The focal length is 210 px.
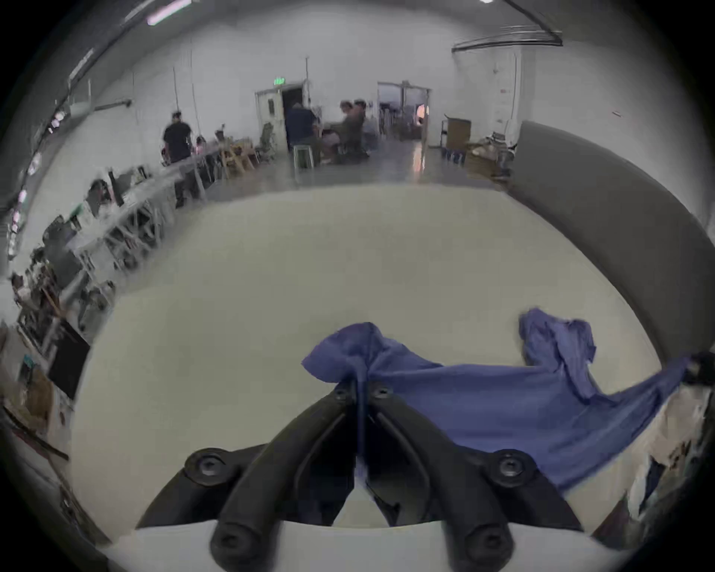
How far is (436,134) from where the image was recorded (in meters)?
5.46

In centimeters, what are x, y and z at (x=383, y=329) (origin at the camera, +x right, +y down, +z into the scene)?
(4.9, 8.1, 39.6)

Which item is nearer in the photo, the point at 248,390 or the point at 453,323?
the point at 248,390

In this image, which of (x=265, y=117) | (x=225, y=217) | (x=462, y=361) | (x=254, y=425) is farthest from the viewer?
(x=265, y=117)

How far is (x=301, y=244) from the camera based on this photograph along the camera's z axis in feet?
2.01

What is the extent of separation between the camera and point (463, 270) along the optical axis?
0.52 m

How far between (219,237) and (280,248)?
315 mm

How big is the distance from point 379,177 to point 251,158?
3.25 m

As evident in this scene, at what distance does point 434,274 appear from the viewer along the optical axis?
50.8 cm

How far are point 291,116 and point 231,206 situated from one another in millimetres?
2898

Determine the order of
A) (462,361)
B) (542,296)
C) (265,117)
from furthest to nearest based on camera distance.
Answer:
(265,117)
(542,296)
(462,361)

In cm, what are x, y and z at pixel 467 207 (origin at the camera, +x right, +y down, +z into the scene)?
(50.1, -36.3, 84.2)

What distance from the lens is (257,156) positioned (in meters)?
4.19

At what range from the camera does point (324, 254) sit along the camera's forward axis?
573 millimetres

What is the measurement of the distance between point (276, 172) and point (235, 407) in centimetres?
419.0

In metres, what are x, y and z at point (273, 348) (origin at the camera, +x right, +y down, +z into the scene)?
(-0.158, 0.116, 0.368)

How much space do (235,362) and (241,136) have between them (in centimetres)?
697.7

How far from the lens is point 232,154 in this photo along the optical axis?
10.379ft

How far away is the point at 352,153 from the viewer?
3.67 m

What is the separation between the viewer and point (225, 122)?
13.466ft

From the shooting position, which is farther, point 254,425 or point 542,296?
point 542,296

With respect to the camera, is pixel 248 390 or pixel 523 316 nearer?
pixel 248 390

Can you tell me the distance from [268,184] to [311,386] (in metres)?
3.40
